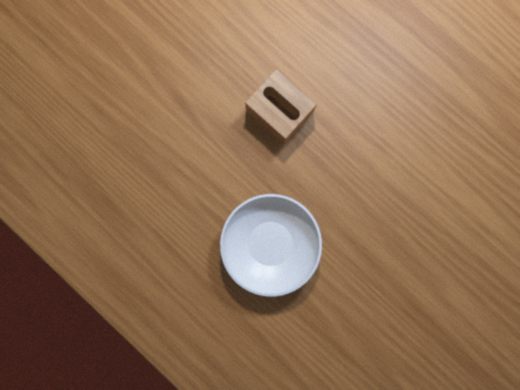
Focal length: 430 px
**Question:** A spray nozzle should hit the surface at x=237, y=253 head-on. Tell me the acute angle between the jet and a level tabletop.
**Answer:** 60°

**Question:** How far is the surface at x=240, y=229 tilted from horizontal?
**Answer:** 28°

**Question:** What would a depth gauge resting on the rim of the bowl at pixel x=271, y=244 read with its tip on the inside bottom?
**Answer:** 2.6 cm

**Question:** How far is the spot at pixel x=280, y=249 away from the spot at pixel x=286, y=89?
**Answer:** 18.8 cm

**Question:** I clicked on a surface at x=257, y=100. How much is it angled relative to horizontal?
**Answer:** 0°

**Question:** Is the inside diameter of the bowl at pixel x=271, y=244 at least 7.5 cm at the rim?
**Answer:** yes

